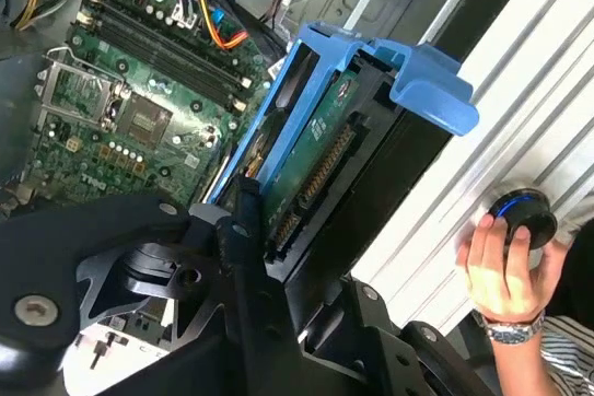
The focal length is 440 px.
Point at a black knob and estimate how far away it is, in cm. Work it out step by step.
Position in the image: (520, 214)
Endpoints: (509, 191), (541, 247)
Apparent size = sqrt((541 - 509)**2 + (247 - 191)**2) = 64 px
Physical size ~ 6.6 cm
Depth = focal length * physical size / apparent size = 440 * 6.6 / 64 = 45.4 cm
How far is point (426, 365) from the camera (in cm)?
10.9
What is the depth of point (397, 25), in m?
0.38
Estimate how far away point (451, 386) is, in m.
0.10
